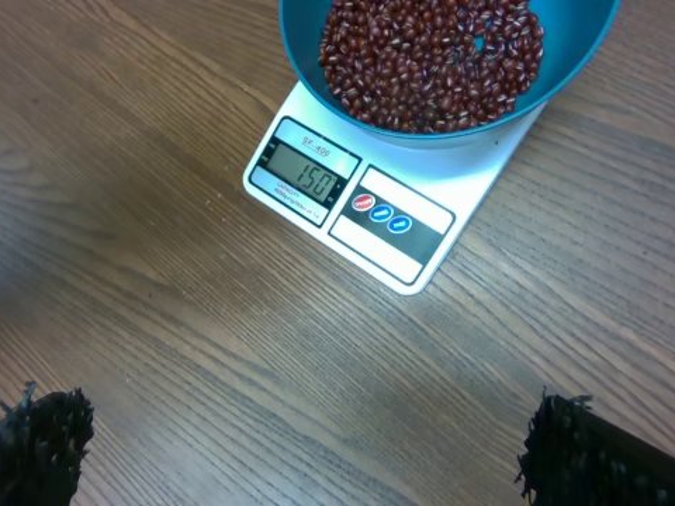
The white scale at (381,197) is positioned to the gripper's right.
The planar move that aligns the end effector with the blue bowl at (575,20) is 139 mm to the right and 83 mm up.
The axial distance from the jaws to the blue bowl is 201 mm.
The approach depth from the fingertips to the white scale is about 222 mm.
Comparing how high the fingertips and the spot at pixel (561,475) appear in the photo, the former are higher.
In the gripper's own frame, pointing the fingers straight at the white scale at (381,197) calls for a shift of 44 mm to the right and 23 mm down.
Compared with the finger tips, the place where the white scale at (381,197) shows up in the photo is higher.
